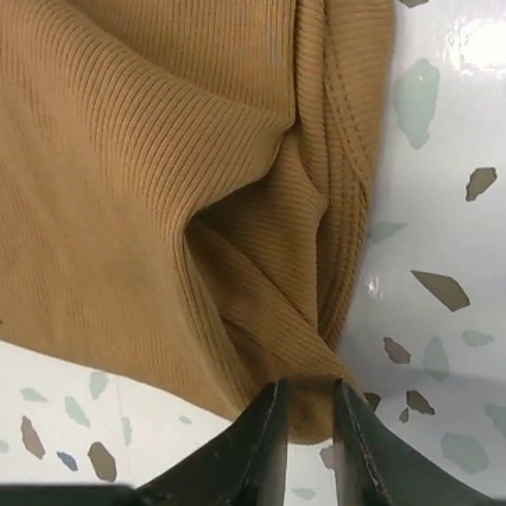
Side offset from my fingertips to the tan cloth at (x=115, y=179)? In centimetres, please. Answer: 4.6 centimetres left, more or less.
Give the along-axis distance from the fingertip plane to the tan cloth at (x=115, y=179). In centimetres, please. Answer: 2.8 centimetres forward.
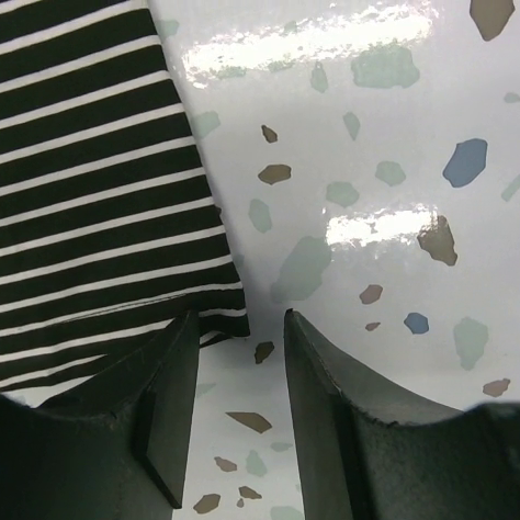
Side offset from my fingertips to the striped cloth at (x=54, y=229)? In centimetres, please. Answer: 6.4 centimetres left, more or less.
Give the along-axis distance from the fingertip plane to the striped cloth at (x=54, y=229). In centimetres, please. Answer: 2.2 centimetres forward.
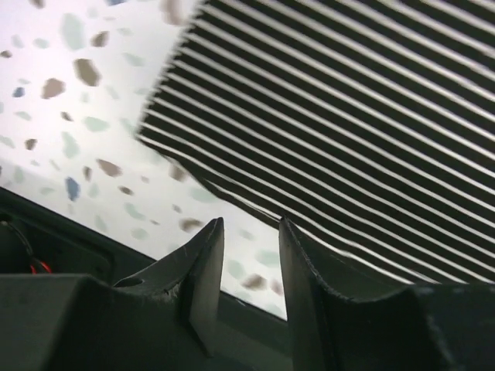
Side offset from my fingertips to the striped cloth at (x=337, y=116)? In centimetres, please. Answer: 5.7 centimetres right, more or less.
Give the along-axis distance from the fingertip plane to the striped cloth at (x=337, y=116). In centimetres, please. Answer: 8.6 centimetres forward.
